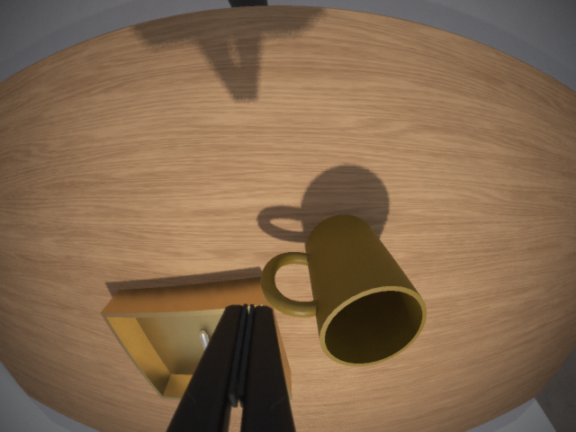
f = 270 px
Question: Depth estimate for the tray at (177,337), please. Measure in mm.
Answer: around 279 millimetres

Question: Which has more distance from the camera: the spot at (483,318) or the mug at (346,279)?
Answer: the spot at (483,318)

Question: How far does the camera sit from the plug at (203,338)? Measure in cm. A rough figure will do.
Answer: around 27 centimetres

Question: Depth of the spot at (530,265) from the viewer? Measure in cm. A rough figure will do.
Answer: around 26 centimetres

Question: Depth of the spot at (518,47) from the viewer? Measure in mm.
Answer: around 801 millimetres

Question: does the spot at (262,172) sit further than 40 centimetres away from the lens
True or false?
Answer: false

